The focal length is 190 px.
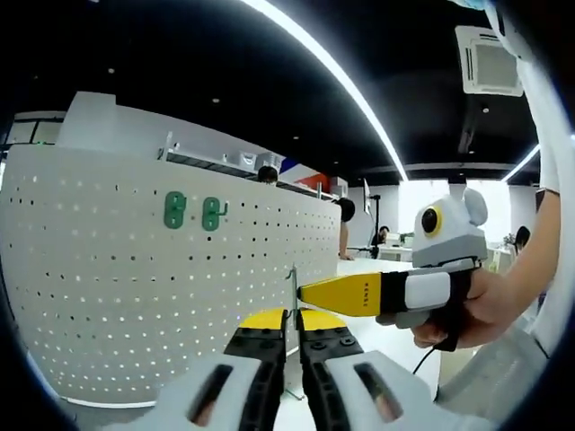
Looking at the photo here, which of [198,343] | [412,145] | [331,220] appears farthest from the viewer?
[412,145]

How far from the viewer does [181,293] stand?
0.667 ft

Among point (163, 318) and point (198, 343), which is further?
point (198, 343)

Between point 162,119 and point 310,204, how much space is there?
281.0cm

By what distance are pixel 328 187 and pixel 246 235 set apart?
15.128ft

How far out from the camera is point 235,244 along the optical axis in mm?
268

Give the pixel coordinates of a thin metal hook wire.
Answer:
(293, 293)

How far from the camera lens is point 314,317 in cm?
9.8

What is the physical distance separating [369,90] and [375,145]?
1590 mm

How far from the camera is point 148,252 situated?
6.81 inches

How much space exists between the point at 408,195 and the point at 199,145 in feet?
17.342

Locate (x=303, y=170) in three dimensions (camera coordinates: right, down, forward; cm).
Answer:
(30.7, -111.1, 416.7)

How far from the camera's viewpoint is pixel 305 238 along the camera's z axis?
397mm

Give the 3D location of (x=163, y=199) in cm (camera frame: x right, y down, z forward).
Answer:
(-14.7, -2.3, 18.7)

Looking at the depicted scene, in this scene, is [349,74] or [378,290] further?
[349,74]

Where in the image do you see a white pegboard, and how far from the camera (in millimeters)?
(162, 295), 182 millimeters

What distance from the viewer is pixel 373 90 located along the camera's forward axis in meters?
1.973

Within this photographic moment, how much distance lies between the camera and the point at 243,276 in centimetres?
27.9

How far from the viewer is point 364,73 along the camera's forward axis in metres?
1.695
